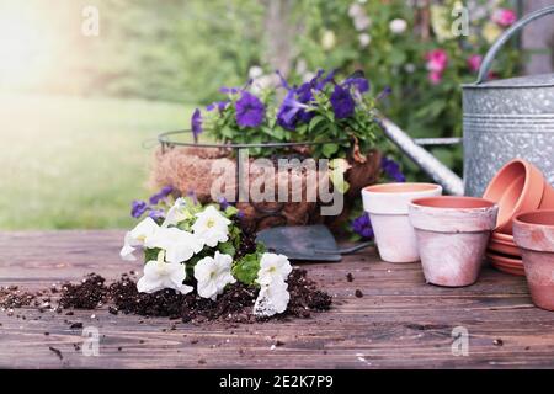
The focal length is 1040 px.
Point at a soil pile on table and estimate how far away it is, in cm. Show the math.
Location: (222, 305)
Opposite edges: (113, 301), (330, 298)
Size in pixels = sqrt((330 - 113)**2 + (301 - 298)**2) = 217 px
Physical size ~ 23.9 cm
Distance from the camera = focal length * physical size / size in pixels = 1040 * 23.9 / 217 = 114.5 cm
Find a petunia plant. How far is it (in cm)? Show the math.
Location: (297, 115)
Opposite edges: (191, 120), (376, 112)
Size in pixels = sqrt((376 - 191)**2 + (120 - 112)**2) = 185 px
Physical size ~ 24.9 cm
Distance from the camera = focal length * physical size / size in pixels = 1040 * 24.9 / 185 = 140.0 cm
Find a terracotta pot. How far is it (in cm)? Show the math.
Location: (452, 237)
Opposite edges: (448, 286), (456, 197)
Size in pixels = sqrt((456 - 448)**2 + (286 - 197)**2) = 89 px
Physical size ~ 10.2 cm
Distance from the camera = focal length * physical size / size in pixels = 1040 * 10.2 / 89 = 119.2 cm
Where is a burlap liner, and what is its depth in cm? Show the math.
Location: (259, 213)
Opposite edges: (153, 169), (357, 196)
Size in pixels = sqrt((357 - 153)**2 + (196 - 169)**2) = 206 px
Physical size ~ 27.0 cm
Distance from the camera = focal length * physical size / size in pixels = 1040 * 27.0 / 206 = 136.3 cm
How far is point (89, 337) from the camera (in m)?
1.08
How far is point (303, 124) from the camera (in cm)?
140.2
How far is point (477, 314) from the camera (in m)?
1.12
